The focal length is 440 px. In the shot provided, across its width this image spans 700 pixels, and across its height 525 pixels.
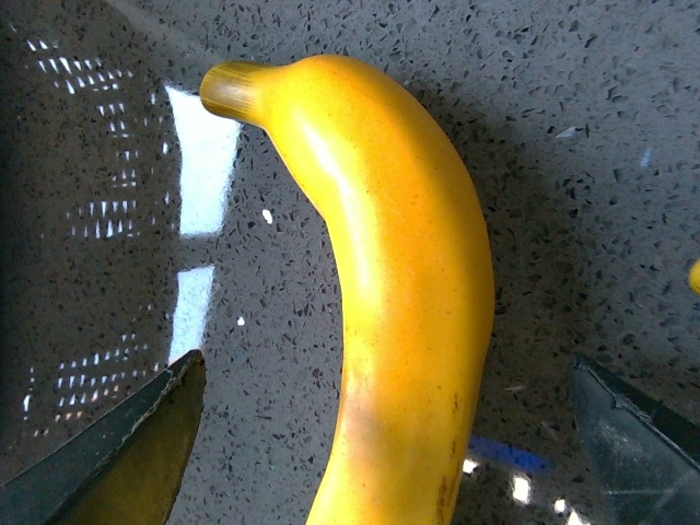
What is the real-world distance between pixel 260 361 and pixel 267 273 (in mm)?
31

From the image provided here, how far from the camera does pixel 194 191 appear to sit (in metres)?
0.152

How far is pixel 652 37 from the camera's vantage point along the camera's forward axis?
0.352 ft

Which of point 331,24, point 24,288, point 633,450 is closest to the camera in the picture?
point 633,450

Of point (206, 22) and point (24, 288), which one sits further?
point (24, 288)

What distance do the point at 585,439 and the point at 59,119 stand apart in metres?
0.203

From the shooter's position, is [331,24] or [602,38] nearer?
[602,38]

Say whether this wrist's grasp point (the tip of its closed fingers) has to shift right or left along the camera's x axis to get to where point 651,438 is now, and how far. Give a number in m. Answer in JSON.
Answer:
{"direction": "right", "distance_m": 0.044}

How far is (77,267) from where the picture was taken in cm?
17.4

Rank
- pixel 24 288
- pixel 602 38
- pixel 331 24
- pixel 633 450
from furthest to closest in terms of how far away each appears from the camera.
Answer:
pixel 24 288 > pixel 331 24 > pixel 602 38 > pixel 633 450

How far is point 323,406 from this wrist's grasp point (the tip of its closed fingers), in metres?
0.054

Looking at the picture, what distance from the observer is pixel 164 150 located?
0.154m

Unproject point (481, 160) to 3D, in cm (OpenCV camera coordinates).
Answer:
(3.7, -3.0, 12.2)

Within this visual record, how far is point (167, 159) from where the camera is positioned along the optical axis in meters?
0.154

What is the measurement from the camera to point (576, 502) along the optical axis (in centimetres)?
12.4

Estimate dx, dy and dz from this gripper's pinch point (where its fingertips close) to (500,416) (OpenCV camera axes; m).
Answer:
(0.036, 0.021, 0.027)

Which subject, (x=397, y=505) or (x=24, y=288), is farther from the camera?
(x=24, y=288)

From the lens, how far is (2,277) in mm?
188

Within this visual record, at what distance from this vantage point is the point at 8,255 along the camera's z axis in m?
0.186

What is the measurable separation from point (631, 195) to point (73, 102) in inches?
7.54

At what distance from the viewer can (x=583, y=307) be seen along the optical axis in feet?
0.386

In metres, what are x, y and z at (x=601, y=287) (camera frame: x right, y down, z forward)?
(0.067, 0.005, 0.116)

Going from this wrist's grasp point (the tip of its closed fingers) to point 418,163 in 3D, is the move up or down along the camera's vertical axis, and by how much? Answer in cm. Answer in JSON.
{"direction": "up", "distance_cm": 4.5}

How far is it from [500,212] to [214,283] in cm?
9.8

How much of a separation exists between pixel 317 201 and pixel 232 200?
0.053 metres

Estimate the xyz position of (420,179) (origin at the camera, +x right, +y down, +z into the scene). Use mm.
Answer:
(15, -19, 93)

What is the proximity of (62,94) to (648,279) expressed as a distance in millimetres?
208
